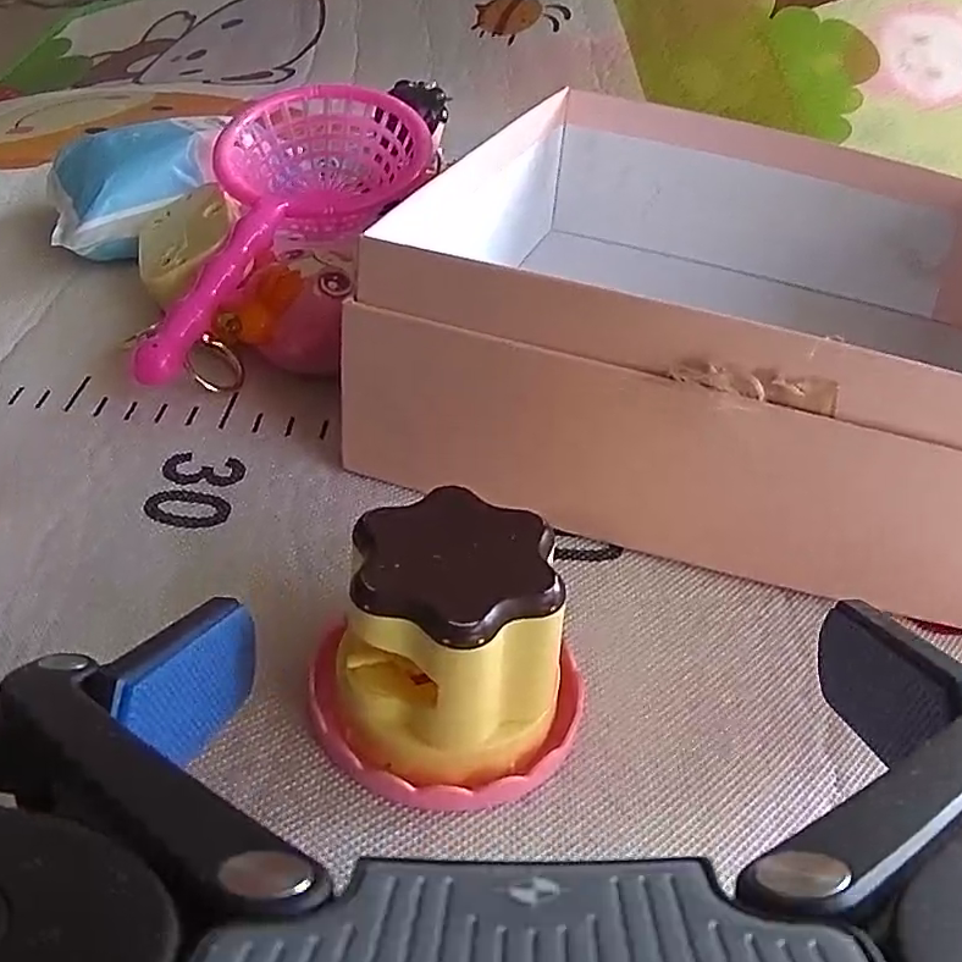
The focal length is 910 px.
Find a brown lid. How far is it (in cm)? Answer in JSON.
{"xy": [449, 560], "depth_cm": 14.6}
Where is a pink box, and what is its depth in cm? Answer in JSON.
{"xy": [728, 346], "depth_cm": 19.6}
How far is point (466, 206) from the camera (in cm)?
28.3
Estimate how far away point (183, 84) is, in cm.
67.0
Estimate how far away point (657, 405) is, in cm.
20.6
